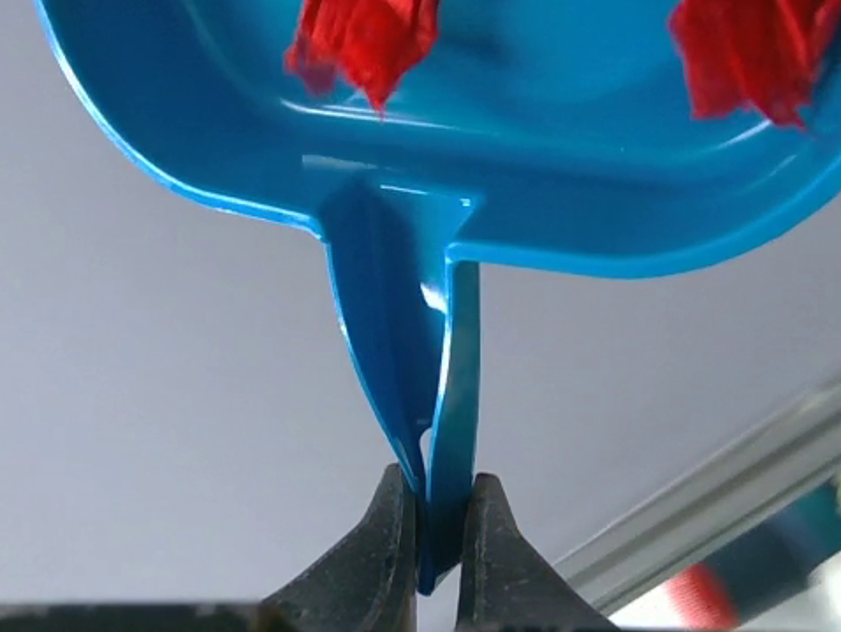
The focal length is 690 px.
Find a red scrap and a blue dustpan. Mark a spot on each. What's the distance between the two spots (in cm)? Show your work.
Red scrap: at (368, 23), depth ≈ 9.3 cm
Blue dustpan: at (541, 146), depth ≈ 9.8 cm
Gap across the image ≈ 2.8 cm
Depth gap = 9.8 − 9.3 = 0.5 cm
Straight-line distance = √(gap across the image² + depth gap²) = √(2.8² + 0.5²) = 2.8 cm
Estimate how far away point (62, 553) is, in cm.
36.1
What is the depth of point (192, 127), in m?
0.103
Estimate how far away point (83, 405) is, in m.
0.308
